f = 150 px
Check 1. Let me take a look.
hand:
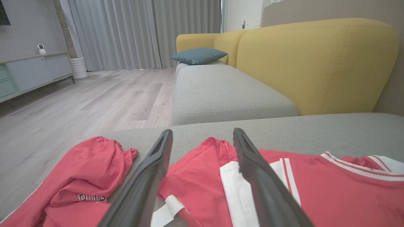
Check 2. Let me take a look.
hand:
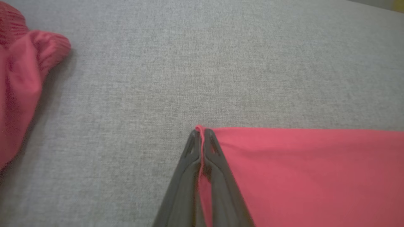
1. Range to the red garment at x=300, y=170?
0.3 ft
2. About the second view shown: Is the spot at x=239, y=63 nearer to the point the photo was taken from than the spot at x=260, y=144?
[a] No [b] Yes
a
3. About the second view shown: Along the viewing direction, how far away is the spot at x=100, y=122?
0.3 ft
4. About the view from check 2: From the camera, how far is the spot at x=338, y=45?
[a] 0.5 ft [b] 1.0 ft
a
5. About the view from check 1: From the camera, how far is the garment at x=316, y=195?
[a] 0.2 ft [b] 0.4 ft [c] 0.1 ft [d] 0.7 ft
d
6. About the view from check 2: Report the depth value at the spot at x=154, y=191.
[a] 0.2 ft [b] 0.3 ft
b
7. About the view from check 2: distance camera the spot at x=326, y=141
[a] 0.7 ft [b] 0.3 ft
b
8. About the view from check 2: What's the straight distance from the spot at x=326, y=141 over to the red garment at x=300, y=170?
0.1 ft
